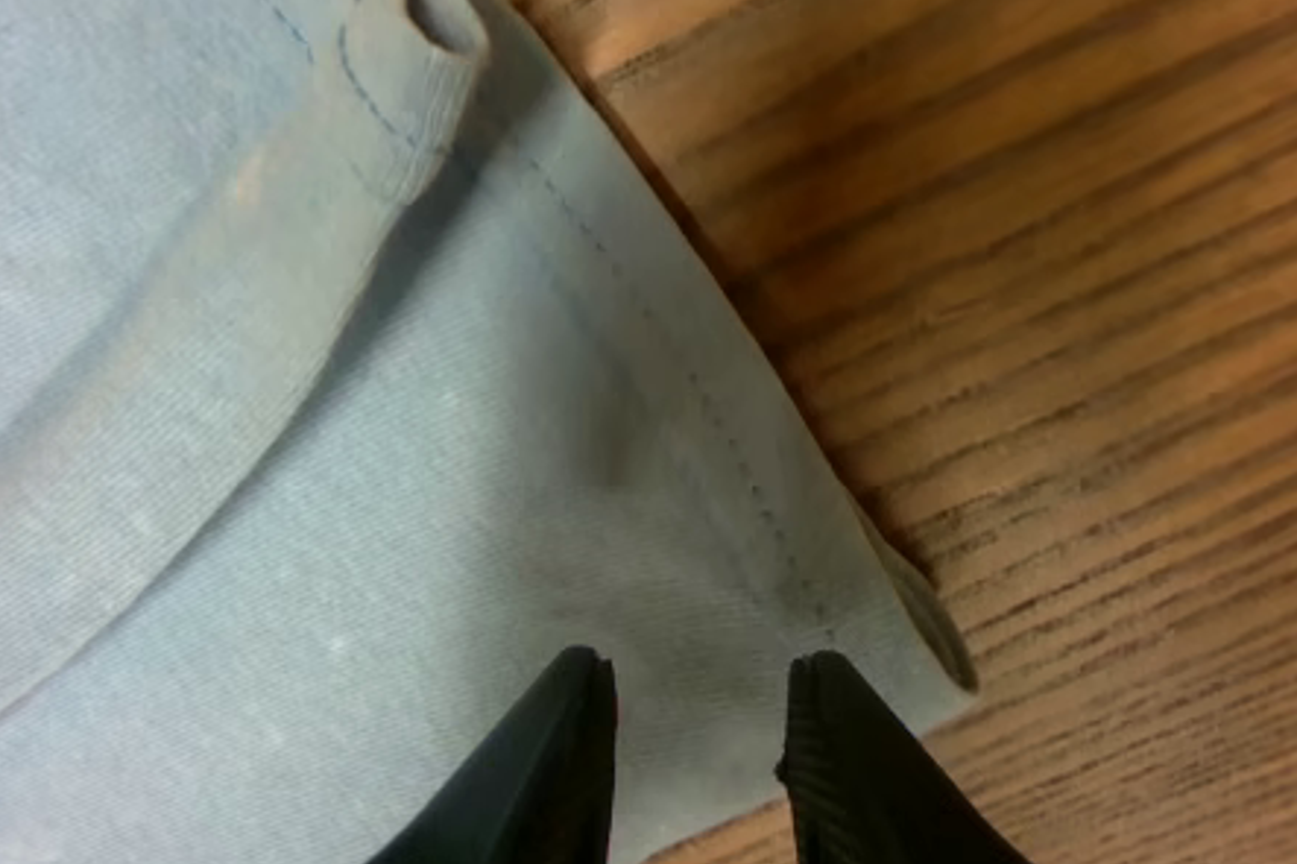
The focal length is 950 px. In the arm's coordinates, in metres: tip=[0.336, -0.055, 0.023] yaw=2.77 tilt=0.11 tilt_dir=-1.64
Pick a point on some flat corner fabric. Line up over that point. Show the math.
Flat corner fabric: pixel (645, 505)
Where the gripper would land: (704, 549)
Offset right in the image ≈ -0.008 m
Offset up in the image ≈ 0.006 m
Image right, in the arm's axes = (cos(yaw), sin(yaw)) = (cos(2.77), sin(2.77)) = (-0.932, 0.363)
Image up, in the arm's axes = (-sin(yaw), cos(yaw)) = (-0.363, -0.932)
Move = offset right × image right + offset up × image up = -0.008 × (-0.932, 0.363) + 0.006 × (-0.363, -0.932) = (0.005, -0.008) m
Goal = tip + move = (0.336, -0.055) + (0.005, -0.008) = (0.341, -0.063) m
Length of the move = √(0.005² + (-0.008)²) = 0.009 m
Lined up before moving (within 0.02 m)? 0.009 < 0.02, so yes
